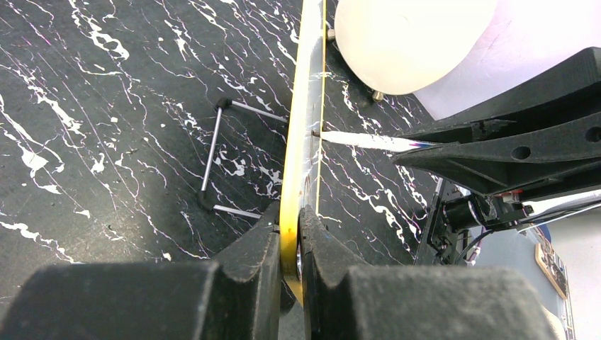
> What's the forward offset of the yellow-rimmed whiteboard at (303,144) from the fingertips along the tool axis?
~10 mm
